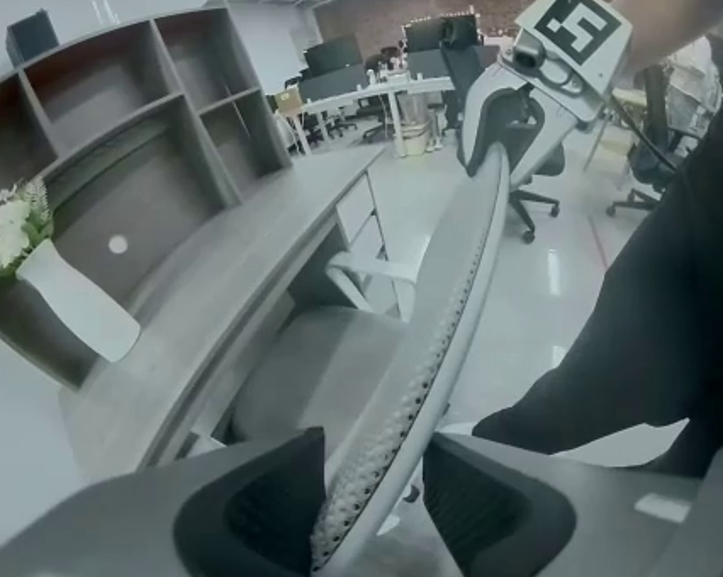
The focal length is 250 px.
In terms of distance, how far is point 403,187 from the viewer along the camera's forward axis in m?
2.117

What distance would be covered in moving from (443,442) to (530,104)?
297 mm

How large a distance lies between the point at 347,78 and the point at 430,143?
114.1 cm

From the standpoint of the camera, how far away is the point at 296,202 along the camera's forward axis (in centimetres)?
59.9

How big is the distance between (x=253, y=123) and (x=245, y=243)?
0.546 m

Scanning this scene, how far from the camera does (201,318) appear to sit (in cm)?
38.0

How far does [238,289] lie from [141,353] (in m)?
0.214

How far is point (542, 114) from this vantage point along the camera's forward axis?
186mm

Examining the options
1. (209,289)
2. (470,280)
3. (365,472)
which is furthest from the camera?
(209,289)

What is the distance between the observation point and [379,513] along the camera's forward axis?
64 millimetres

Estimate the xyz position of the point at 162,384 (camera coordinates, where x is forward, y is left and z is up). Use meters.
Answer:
(0.303, 0.289, -0.133)

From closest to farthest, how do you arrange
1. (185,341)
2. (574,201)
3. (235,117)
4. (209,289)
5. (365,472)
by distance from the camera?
(365,472), (185,341), (209,289), (235,117), (574,201)

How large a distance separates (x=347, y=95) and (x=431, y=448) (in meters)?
3.086

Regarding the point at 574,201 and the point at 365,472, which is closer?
the point at 365,472

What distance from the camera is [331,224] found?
632 millimetres

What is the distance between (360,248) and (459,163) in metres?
2.046

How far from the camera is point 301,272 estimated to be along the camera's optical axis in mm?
883

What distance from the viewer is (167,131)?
563 millimetres

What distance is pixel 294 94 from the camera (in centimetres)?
251.4

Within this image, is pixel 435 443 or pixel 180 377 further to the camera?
pixel 180 377

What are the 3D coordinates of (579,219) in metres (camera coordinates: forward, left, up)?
(1.350, -1.419, 0.480)

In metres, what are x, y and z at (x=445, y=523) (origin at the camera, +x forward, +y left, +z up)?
(0.072, -0.031, -0.089)

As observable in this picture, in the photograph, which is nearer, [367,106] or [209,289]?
[209,289]
